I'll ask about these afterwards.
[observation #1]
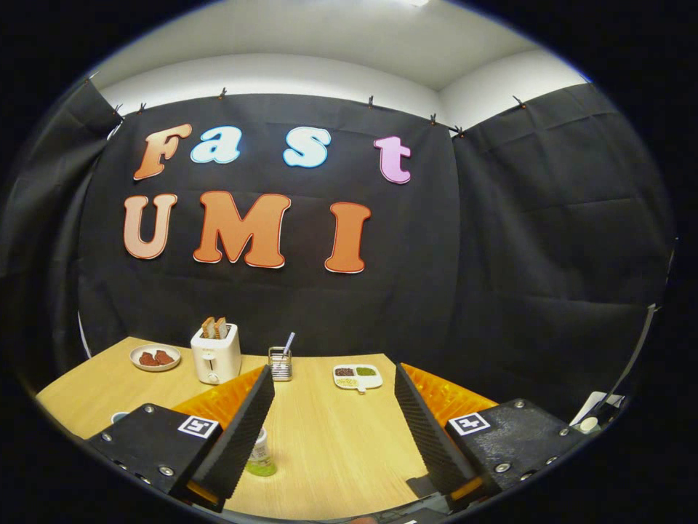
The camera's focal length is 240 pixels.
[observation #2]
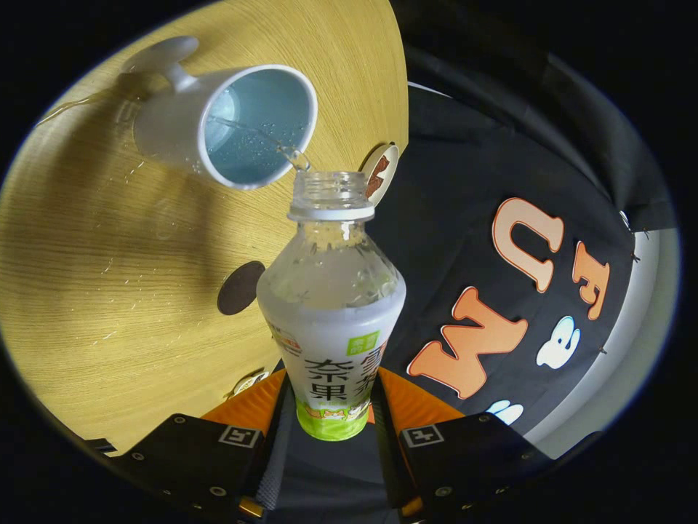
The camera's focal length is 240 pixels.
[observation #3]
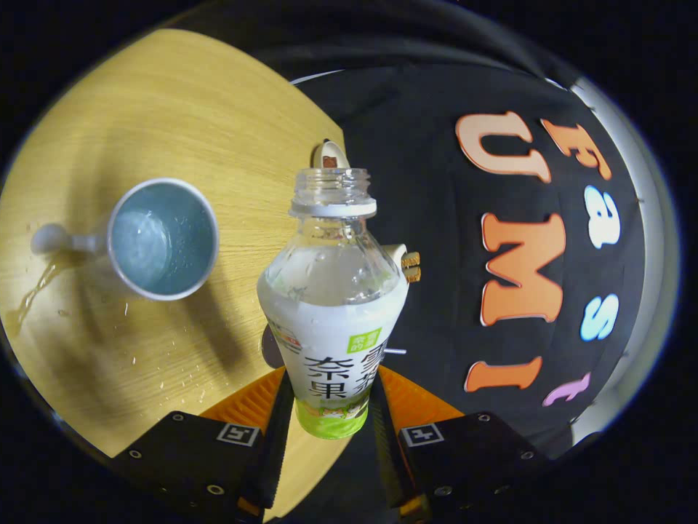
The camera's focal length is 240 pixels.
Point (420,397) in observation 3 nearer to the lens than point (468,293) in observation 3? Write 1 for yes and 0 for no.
1
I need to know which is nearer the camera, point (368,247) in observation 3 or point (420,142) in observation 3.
point (368,247) in observation 3
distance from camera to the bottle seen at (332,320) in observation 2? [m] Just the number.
0.075
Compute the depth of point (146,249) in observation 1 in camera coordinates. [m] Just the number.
0.717
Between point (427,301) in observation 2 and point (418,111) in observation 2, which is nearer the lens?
point (427,301) in observation 2
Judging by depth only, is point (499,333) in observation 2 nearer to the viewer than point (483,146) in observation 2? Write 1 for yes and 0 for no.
1
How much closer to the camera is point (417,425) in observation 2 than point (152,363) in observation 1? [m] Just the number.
0.419
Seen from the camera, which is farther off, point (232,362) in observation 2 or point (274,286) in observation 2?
point (232,362) in observation 2
